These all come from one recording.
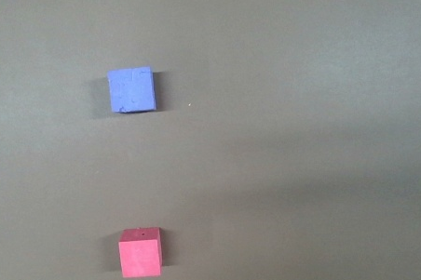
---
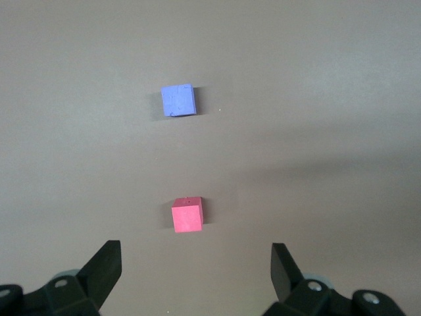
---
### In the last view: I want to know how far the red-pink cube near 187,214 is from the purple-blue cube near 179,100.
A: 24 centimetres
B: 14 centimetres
A: 24 centimetres

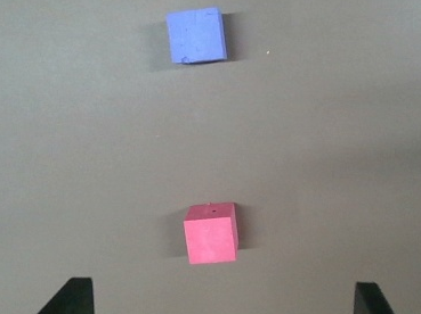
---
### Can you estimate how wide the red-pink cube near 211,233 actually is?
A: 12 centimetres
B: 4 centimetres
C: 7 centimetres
C: 7 centimetres

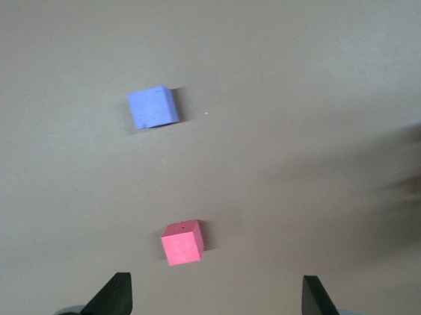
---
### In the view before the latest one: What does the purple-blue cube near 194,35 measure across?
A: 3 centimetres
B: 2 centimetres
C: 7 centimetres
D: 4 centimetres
C: 7 centimetres

